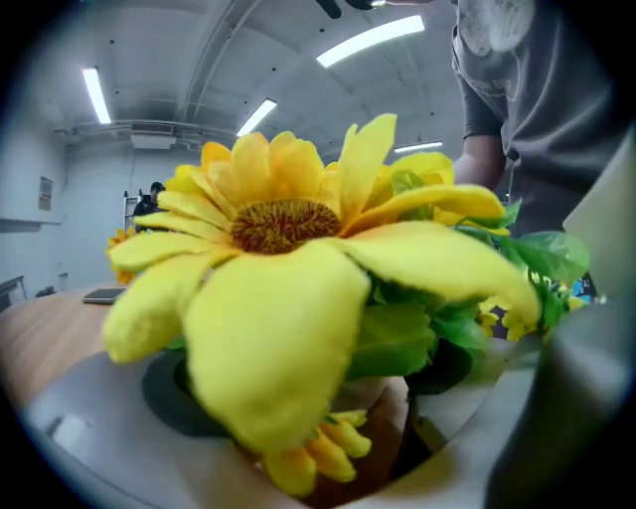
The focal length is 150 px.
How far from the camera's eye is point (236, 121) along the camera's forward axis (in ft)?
8.760

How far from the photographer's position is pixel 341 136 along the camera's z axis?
13.295 ft

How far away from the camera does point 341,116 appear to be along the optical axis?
3.123 m

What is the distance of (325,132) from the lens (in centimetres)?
384.5
